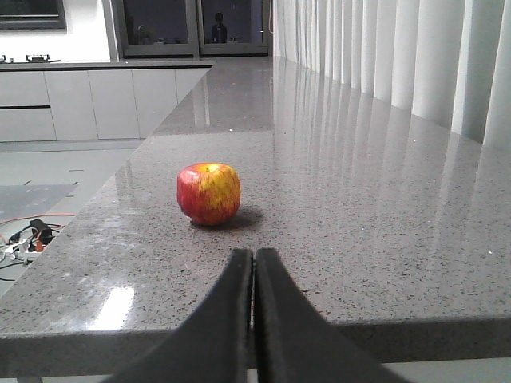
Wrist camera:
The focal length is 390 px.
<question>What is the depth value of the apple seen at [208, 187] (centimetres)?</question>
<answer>41.7 centimetres</answer>
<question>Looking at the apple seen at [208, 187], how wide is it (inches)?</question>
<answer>2.7 inches</answer>
